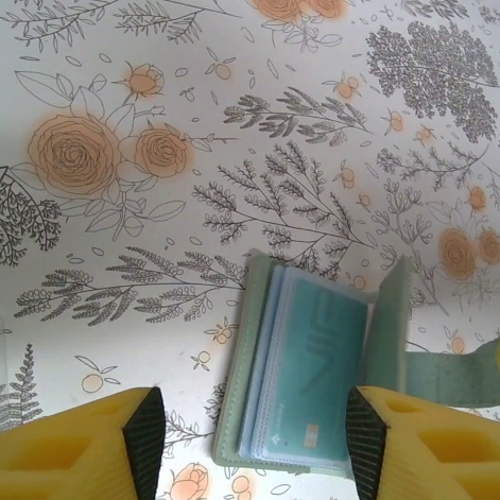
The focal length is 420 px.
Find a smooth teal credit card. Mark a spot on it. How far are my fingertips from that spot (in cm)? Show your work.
Where the fingertips would meet: pixel (255, 406), depth ~ 9.4 cm
Smooth teal credit card: pixel (321, 319), depth ~ 22.2 cm
Forward = object depth - fingertip depth = 22.2 - 9.4 = 12.8 cm
Right of the fingertips ~ 3.8 cm
Down from the fingertips ~ 0.0 cm
Distance = sqrt(forward**2 + right**2 + down**2) = sqrt(12.8**2 + 3.8**2 + 0.0**2) = 13.4 cm
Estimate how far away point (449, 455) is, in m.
0.072
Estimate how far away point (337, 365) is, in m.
0.222
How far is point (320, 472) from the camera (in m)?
0.220
